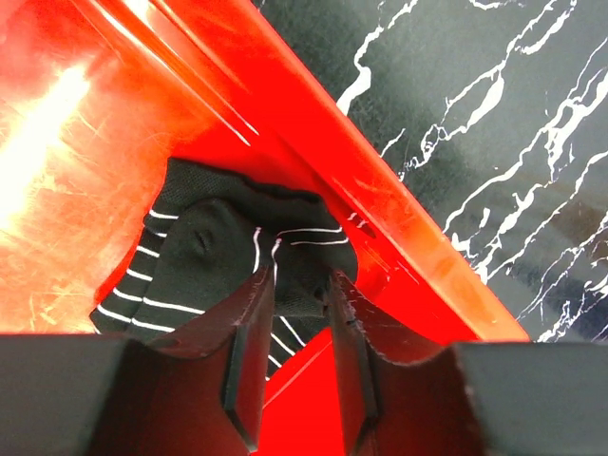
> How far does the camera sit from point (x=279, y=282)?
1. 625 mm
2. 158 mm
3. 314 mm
2
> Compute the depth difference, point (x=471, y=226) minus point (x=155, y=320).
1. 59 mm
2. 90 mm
1
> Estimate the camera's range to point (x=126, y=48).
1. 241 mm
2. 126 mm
2
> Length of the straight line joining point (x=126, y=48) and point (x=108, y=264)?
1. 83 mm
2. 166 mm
1
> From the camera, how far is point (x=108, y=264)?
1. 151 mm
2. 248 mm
1
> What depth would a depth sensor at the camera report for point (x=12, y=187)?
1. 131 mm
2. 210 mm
1
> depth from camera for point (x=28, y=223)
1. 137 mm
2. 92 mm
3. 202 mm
1
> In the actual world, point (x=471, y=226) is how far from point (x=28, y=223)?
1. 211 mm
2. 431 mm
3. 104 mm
1
